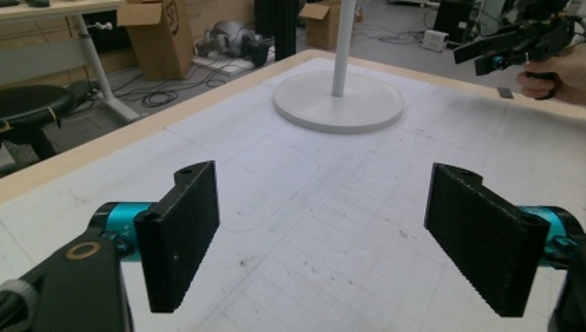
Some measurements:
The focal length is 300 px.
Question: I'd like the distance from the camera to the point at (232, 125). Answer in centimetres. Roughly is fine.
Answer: 43 cm

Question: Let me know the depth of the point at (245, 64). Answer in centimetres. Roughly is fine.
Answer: 238 cm

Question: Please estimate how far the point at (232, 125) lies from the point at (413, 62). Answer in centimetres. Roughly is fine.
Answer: 256 cm

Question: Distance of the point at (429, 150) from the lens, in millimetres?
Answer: 385 mm

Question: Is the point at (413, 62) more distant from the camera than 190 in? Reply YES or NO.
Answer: NO

